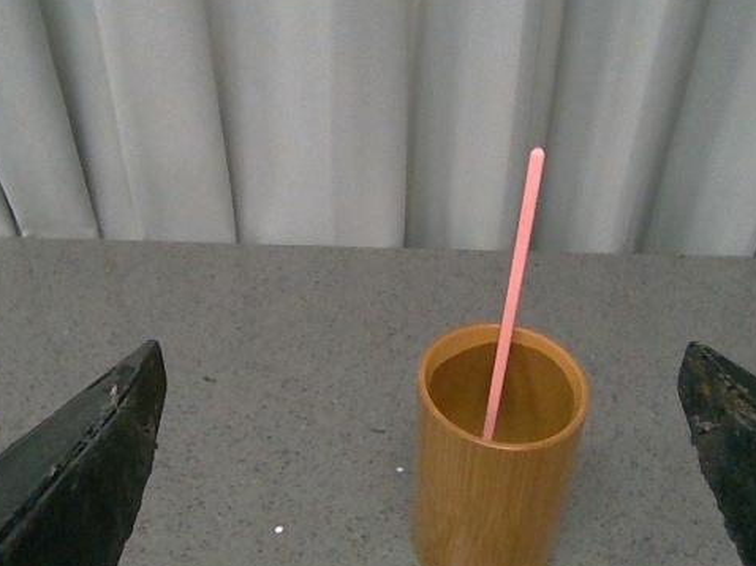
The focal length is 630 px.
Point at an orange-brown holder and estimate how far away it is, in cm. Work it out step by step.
Position in the image: (500, 452)
Edge pixels: (418, 454), (574, 459)
Apparent size = √((574 - 418)² + (459 - 454)²) = 156 px
Actual size ≈ 7.3 cm
Distance from the camera = focal length × actual size / apparent size = 630 × 7.3 / 156 = 29.5 cm
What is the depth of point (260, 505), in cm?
38.7
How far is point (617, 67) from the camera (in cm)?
55.1
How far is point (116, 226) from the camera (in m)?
0.65
